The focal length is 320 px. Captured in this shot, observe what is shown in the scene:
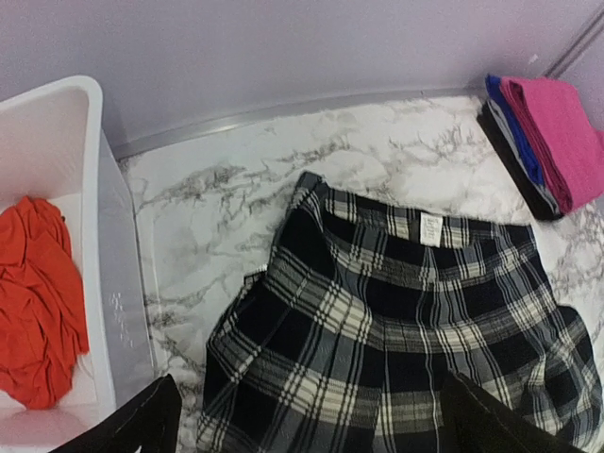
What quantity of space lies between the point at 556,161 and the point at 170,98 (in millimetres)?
568

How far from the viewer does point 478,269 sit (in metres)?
0.368

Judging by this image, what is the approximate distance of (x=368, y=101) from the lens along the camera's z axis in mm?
449

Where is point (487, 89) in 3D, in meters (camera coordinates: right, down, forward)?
(0.326, -0.261, 0.476)

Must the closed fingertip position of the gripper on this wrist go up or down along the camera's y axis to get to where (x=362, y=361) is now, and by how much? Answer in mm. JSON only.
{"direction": "down", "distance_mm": 66}

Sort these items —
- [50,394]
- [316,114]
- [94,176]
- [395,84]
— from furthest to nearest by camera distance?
[395,84] > [316,114] > [50,394] > [94,176]

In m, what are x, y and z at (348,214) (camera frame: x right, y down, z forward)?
(0.047, -0.021, 0.365)

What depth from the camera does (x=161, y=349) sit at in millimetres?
288

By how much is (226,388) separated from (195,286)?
0.377 feet

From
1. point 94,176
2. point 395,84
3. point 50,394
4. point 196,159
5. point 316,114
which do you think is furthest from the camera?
point 395,84

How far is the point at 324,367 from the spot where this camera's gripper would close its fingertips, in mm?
180

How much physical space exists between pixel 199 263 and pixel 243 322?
97 millimetres

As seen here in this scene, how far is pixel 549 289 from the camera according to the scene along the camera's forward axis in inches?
14.49

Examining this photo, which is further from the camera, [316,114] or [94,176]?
[316,114]

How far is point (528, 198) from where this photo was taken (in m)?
0.436

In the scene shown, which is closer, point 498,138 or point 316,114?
point 316,114

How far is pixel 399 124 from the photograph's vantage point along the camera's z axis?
17.40 inches

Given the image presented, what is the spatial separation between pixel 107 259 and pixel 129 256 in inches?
3.42

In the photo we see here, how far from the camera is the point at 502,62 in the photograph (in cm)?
47.0

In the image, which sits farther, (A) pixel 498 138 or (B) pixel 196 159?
(A) pixel 498 138

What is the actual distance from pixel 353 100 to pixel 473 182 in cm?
21.8

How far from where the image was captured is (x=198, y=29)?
0.267m

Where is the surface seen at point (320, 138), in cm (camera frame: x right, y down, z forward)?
(1.6, -12.5, 40.8)

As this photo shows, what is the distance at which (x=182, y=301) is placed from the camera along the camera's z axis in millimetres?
310

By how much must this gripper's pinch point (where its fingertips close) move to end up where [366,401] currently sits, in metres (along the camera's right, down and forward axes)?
(0.051, 0.097, 0.160)

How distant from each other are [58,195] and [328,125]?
36.0 centimetres

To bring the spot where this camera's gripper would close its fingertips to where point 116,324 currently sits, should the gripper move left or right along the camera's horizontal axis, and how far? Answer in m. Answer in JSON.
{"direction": "left", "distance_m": 0.126}
